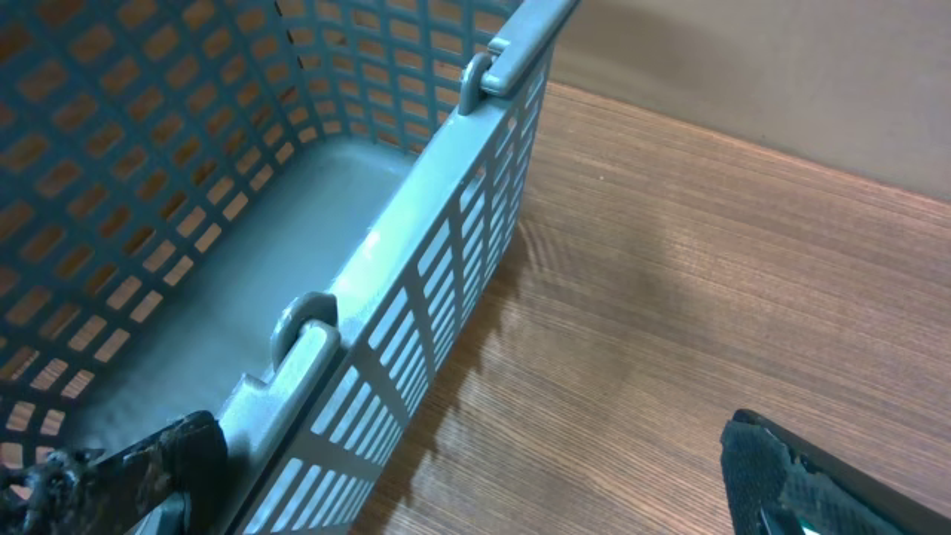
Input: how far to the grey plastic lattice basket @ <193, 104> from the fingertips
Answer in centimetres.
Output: 37.2 cm.
